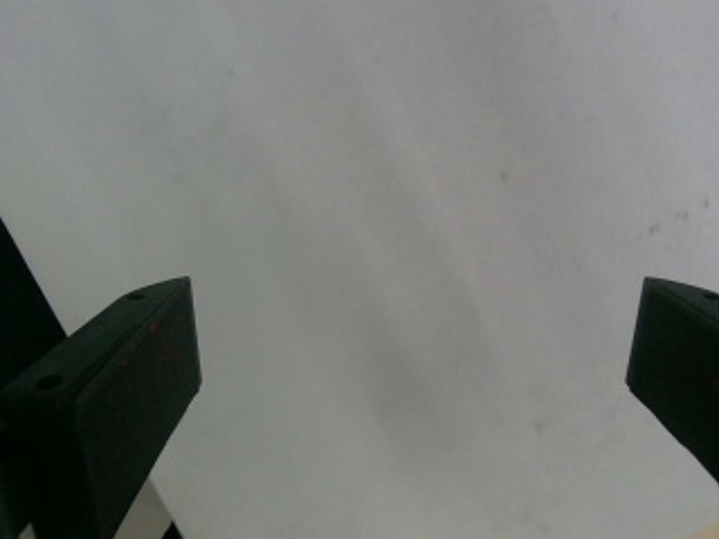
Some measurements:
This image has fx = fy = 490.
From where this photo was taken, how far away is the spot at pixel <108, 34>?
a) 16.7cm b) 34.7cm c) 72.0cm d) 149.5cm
a) 16.7cm
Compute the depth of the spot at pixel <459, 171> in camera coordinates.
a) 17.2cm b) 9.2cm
a) 17.2cm
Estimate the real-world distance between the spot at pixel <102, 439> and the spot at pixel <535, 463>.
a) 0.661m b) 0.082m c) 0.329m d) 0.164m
d) 0.164m
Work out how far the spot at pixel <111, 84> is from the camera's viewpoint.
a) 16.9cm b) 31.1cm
a) 16.9cm
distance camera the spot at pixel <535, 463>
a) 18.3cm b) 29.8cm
a) 18.3cm
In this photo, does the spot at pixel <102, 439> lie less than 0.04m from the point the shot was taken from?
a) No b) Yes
a) No
